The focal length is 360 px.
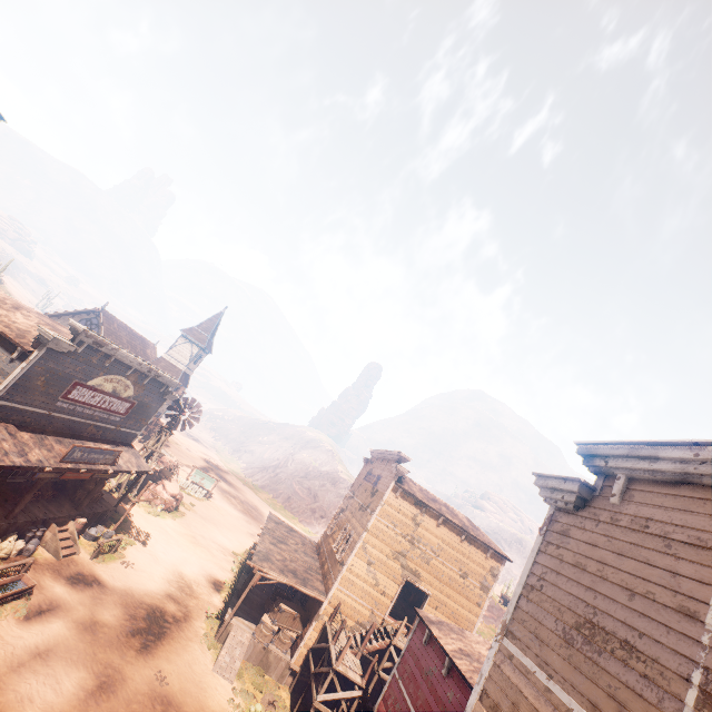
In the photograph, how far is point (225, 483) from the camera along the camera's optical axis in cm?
5062

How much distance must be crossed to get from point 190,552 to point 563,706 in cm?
2583

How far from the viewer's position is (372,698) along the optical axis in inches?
711

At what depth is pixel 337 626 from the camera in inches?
730

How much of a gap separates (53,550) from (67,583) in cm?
193

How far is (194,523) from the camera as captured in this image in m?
29.7

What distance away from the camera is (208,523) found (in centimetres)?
3186

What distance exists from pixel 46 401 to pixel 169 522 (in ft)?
51.7

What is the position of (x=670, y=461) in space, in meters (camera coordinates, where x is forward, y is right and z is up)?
(5.40, 4.77, -1.59)

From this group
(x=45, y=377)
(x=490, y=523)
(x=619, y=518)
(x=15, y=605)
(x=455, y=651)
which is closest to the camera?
(x=619, y=518)

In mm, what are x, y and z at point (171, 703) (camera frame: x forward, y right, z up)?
(12844, -6643, -12543)

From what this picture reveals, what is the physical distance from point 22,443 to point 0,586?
16.4 ft

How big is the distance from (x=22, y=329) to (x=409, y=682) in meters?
20.2

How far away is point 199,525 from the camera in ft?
98.6

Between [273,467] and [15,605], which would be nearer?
[15,605]

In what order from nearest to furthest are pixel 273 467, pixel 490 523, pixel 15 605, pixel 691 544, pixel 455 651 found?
pixel 691 544 → pixel 455 651 → pixel 15 605 → pixel 273 467 → pixel 490 523

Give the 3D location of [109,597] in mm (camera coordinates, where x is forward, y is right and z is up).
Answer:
(15750, -10902, -10705)

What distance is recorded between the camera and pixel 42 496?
17469 mm

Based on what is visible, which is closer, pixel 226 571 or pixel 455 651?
pixel 455 651

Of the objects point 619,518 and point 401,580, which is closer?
point 619,518

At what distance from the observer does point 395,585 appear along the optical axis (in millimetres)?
19469

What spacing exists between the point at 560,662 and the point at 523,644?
0.80 metres

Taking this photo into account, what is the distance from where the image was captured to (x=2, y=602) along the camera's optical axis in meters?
12.3
